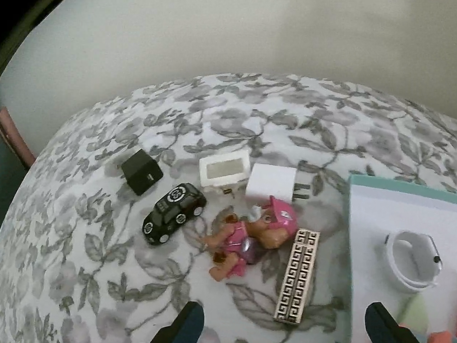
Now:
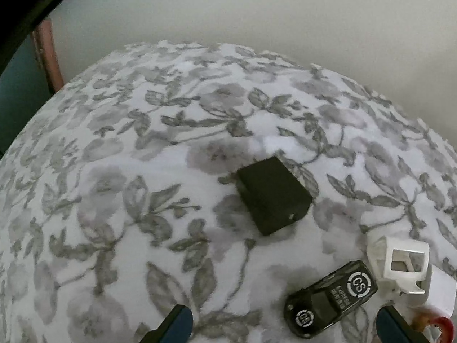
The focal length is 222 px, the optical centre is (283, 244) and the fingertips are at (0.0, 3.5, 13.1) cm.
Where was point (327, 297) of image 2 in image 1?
[156, 209]
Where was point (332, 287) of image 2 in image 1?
[158, 202]
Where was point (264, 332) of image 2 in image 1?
[135, 249]
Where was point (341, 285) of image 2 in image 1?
[163, 198]
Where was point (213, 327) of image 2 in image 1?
[111, 254]
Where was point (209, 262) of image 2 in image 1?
[112, 220]
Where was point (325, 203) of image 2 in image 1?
[178, 162]
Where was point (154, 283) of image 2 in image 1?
[88, 242]
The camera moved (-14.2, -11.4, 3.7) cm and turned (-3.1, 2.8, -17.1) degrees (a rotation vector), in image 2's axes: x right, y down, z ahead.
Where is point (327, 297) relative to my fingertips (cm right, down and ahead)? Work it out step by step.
Same point in image 1: (156, 209)
Lens distortion: too large to triangulate
Estimated depth ≈ 13.9 cm
Right of the camera ≈ 2.9 cm
Down from the camera ≈ 3.4 cm
From the fingertips = (right, down, depth) − fingertips = (2.9, 3.4, 13.9) − (0.0, 3.5, 13.1) = (2.9, -0.1, 0.8) cm
Between the fingers? maybe
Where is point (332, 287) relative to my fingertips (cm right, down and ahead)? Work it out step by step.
Same point in image 1: (158, 202)
Lens distortion: too large to triangulate
Estimated depth ≈ 14.0 cm
Right of the camera = (x − centre x) × depth ÷ focal length = (332 − 283) × 14.0 ÷ 222 = 3.1 cm
Down from the camera = (y − centre y) × depth ÷ focal length = (287 − 244) × 14.0 ÷ 222 = 2.7 cm
From the fingertips = (right, down, depth) − fingertips = (3.1, 2.7, 14.0) − (0.0, 3.5, 13.1) = (3.1, -0.8, 0.9) cm
Between the fingers? maybe
